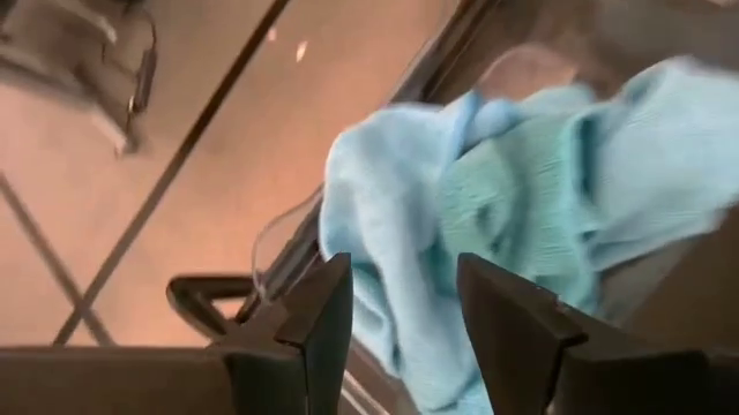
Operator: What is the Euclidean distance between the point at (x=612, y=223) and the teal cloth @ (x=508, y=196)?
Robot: They're about 48 mm apart.
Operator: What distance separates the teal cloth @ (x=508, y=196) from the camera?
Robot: Maybe 154 mm.
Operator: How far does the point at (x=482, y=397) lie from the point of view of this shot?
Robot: Roughly 182 mm from the viewpoint.
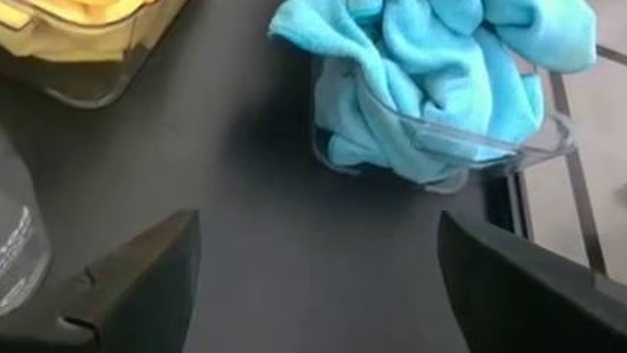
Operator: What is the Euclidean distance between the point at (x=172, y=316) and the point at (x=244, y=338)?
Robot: They're about 240 mm apart.
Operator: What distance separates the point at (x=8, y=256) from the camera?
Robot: Maybe 183 mm.
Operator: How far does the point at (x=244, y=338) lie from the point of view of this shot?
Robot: Roughly 313 mm from the viewpoint.
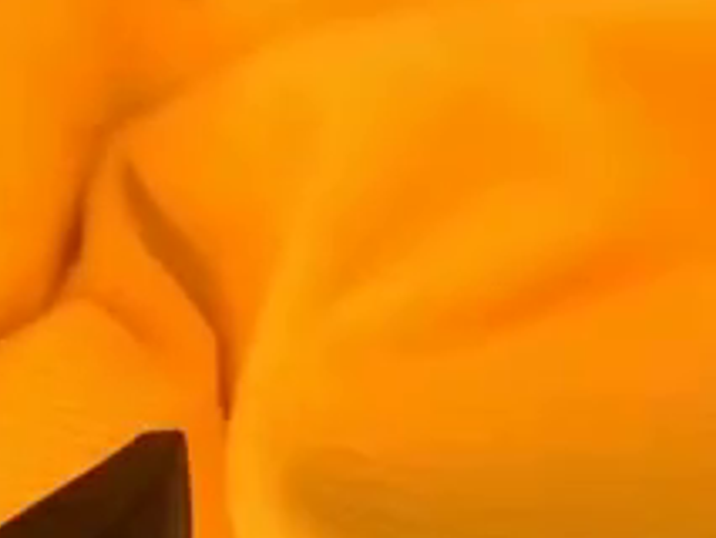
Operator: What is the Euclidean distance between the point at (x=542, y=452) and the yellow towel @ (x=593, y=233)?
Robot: They're about 21 mm apart.
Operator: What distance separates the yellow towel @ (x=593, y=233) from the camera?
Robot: Maybe 102 mm.
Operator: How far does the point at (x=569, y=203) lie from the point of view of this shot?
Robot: Roughly 104 mm from the viewpoint.
